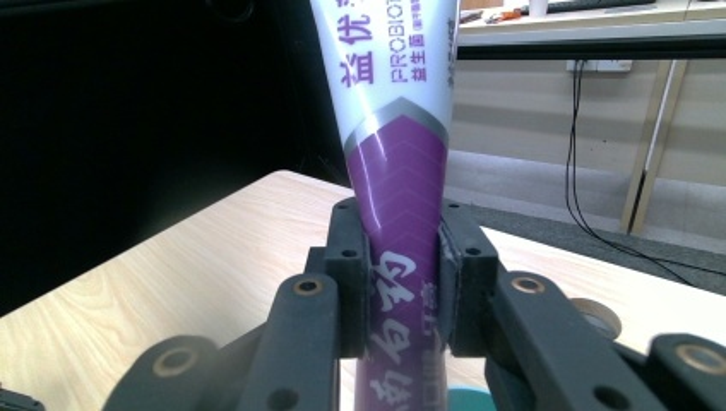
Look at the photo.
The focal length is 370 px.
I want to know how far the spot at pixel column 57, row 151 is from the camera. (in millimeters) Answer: 834
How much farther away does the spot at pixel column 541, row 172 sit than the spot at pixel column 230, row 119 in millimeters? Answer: 212
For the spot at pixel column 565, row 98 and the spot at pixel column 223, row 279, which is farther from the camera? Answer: spot at pixel column 565, row 98
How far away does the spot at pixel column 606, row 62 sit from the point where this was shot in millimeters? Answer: 1076
